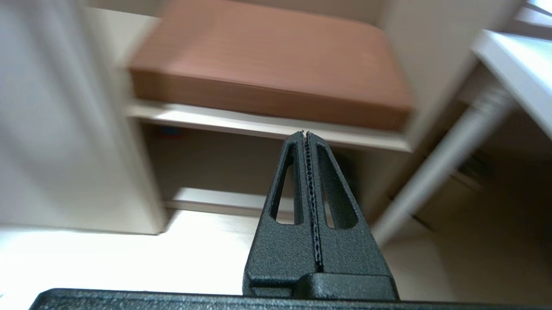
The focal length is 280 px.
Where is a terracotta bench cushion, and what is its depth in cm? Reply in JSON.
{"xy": [236, 56], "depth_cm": 68.4}
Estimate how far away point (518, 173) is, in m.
1.293
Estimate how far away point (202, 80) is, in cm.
62.8
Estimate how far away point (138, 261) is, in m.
0.836
